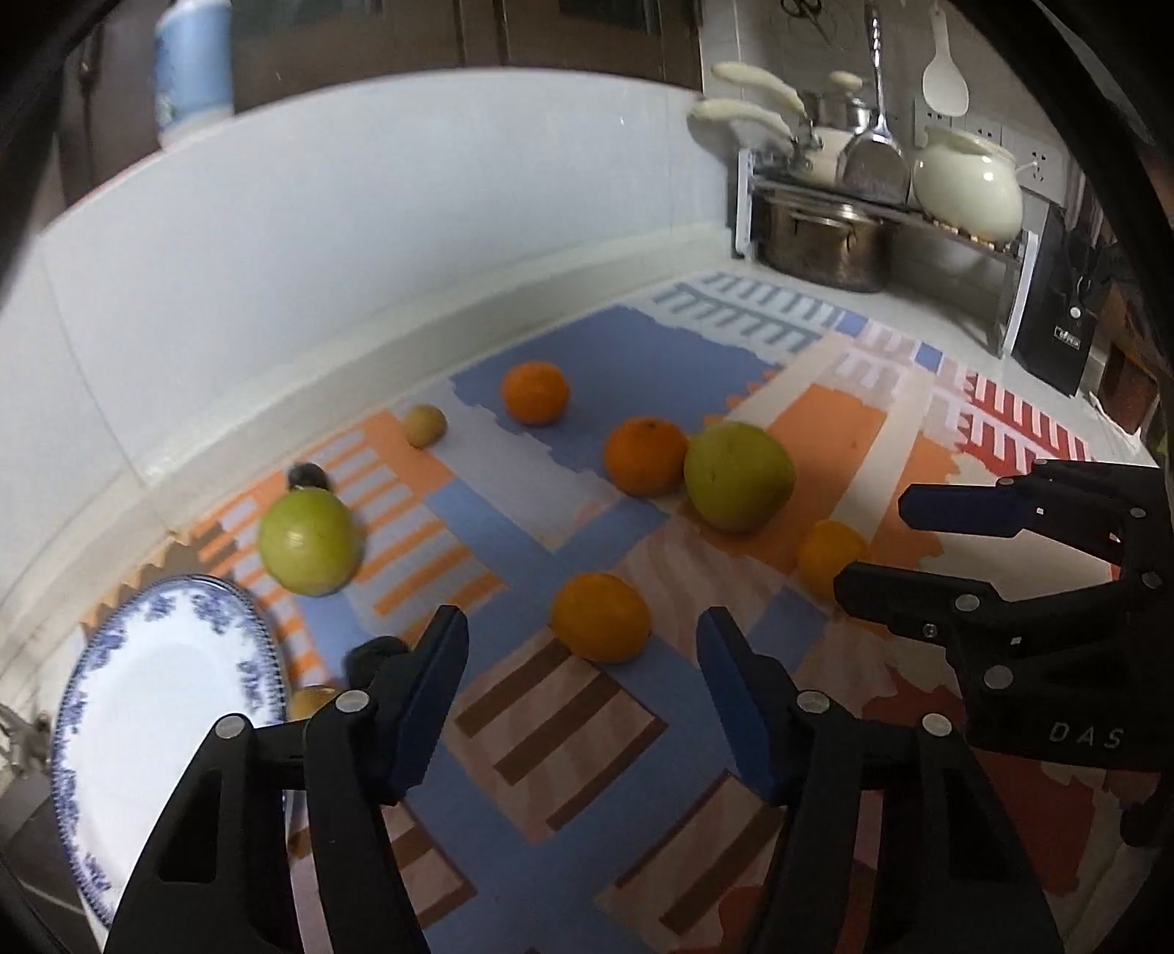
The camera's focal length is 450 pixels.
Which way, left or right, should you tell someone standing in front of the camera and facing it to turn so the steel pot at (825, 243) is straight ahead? left
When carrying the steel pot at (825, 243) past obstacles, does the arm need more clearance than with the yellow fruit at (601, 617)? yes
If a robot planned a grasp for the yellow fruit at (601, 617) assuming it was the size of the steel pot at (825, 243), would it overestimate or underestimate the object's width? overestimate
